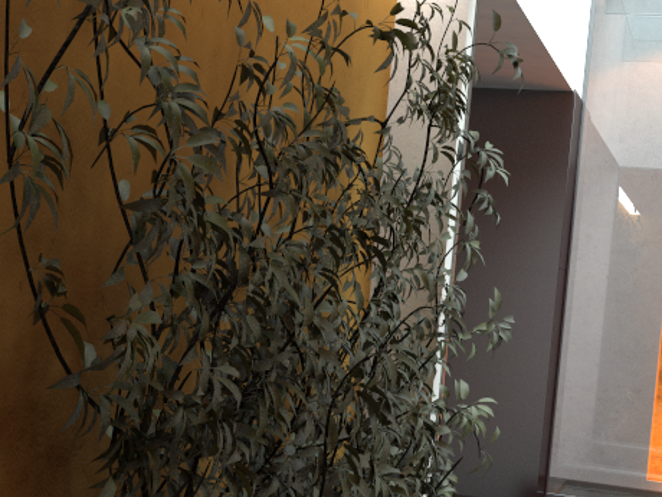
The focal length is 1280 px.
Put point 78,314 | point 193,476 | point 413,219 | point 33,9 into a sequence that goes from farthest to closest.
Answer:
point 413,219
point 193,476
point 33,9
point 78,314

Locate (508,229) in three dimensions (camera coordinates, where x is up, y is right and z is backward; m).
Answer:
(0.11, 1.03, -7.48)

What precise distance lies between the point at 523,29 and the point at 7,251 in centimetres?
410

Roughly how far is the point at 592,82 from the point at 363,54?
13.4 feet

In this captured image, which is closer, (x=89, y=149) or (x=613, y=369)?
(x=89, y=149)

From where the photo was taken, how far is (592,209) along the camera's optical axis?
7823 mm

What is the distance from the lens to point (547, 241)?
7412 mm

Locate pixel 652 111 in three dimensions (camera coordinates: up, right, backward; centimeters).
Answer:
(81, 192, -776)

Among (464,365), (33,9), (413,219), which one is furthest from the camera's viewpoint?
(464,365)

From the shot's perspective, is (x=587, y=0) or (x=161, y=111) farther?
(x=587, y=0)

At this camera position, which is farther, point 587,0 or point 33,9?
point 587,0

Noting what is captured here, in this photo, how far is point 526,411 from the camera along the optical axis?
7.40m

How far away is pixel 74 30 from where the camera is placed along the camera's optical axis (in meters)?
1.92

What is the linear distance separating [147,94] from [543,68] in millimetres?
4483

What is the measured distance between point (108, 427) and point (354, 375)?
0.46 m

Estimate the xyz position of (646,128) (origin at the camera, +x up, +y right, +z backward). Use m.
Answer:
(0.71, 1.88, -7.76)

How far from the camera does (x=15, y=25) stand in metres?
2.08

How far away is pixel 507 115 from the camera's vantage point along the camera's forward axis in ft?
24.6

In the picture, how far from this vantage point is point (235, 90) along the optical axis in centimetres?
304

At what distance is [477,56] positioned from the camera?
6.59 metres

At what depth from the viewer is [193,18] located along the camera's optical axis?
2770 millimetres

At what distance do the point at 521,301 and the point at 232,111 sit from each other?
17.6 feet

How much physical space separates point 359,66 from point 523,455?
12.9ft
